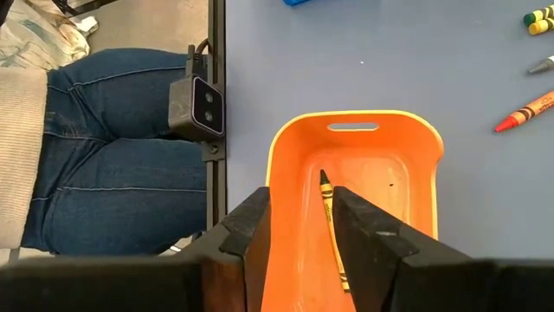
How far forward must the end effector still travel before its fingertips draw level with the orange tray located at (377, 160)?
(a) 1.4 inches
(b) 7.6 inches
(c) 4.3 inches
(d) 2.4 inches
c
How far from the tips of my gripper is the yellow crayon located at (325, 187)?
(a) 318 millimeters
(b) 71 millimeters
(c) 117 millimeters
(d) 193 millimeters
c
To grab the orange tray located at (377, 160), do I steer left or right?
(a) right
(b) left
a
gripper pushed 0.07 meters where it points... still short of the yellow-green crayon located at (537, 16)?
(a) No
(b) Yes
b
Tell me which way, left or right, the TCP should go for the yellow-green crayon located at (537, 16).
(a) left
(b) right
b
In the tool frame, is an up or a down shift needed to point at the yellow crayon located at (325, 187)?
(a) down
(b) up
a
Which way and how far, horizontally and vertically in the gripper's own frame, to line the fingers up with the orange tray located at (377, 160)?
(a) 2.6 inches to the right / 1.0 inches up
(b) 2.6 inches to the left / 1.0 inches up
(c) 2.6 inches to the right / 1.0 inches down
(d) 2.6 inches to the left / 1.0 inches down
c
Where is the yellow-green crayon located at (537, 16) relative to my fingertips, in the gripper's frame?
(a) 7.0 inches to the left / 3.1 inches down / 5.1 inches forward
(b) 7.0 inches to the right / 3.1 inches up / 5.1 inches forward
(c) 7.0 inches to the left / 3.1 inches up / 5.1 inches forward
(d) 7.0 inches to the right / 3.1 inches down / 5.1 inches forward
b
